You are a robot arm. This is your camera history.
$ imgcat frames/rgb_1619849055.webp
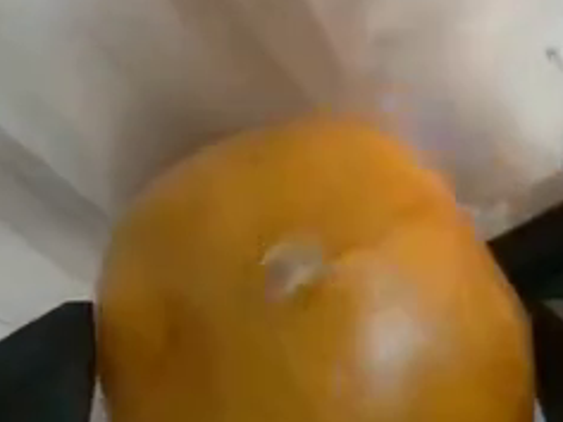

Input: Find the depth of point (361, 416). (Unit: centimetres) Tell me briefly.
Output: Around 8.5 cm.
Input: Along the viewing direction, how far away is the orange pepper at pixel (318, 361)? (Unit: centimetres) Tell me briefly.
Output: Roughly 8.5 cm.
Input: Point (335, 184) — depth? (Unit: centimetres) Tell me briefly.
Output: 9.3 cm, roughly.
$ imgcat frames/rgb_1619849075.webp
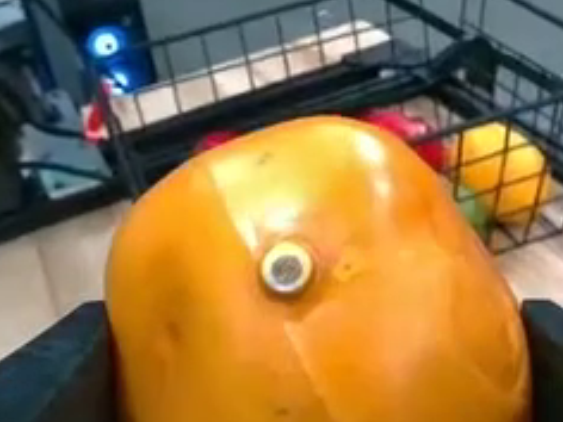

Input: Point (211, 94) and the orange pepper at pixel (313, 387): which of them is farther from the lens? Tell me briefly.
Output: Probably point (211, 94).
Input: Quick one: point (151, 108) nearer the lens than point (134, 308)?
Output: Nope.
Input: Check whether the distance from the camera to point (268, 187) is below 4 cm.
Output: Nope.
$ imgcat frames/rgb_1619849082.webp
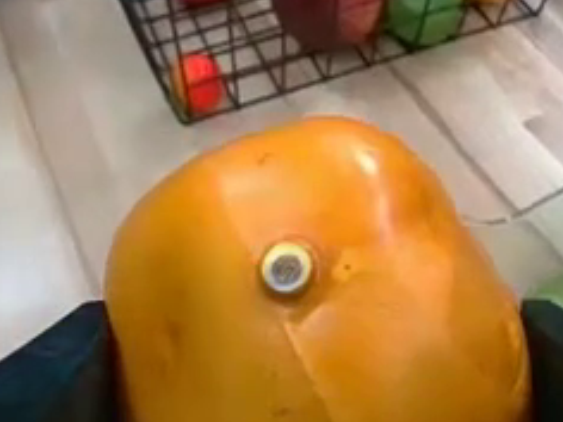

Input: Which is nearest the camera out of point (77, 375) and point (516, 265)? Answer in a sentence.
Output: Point (77, 375) is closest.
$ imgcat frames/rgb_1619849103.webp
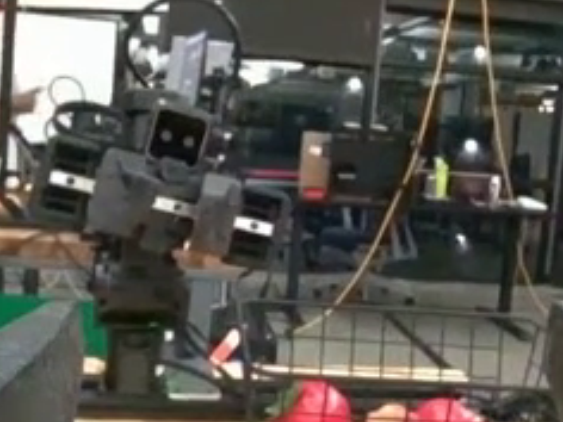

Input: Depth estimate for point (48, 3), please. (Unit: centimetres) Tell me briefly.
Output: Depth: 458.5 cm.
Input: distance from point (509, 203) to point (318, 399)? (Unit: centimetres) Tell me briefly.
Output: Roughly 391.8 cm.
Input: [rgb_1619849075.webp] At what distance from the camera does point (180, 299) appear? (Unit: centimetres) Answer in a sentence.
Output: That's 8.8 cm.
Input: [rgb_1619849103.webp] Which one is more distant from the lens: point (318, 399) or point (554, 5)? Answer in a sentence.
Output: Point (554, 5) is the more distant one.
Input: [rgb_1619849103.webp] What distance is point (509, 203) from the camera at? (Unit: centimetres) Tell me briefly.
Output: Looks like 436.5 cm.
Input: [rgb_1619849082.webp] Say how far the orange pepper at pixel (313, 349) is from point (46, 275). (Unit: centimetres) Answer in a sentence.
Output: The distance is about 34.7 cm.
